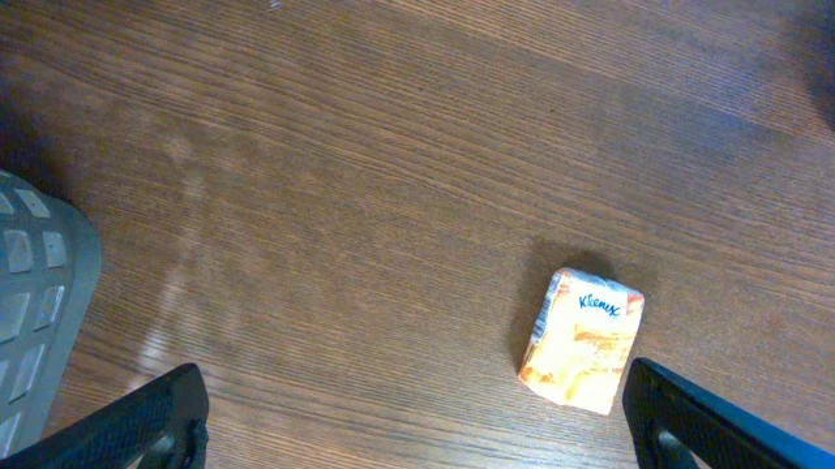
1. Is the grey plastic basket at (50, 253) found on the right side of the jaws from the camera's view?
no
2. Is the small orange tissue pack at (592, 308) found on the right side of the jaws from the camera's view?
yes
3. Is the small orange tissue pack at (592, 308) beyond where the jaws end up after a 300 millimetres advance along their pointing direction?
no
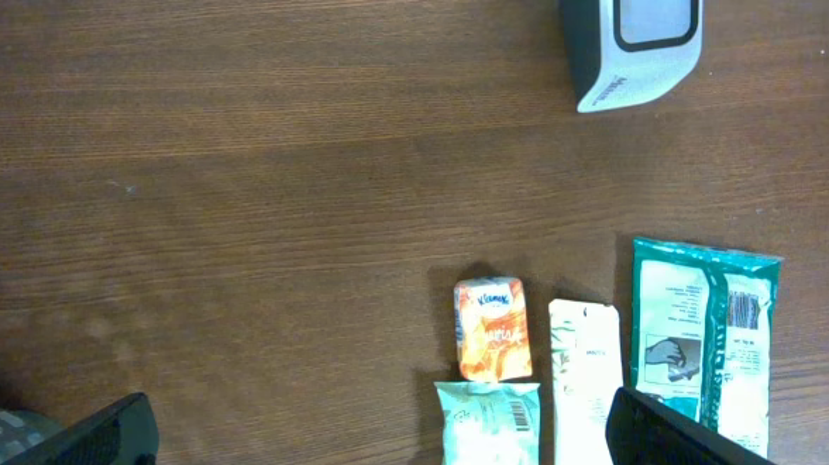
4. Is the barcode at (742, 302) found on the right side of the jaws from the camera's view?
yes
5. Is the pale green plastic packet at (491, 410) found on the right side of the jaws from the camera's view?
yes
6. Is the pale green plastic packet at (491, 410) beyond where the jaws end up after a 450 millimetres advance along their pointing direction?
no
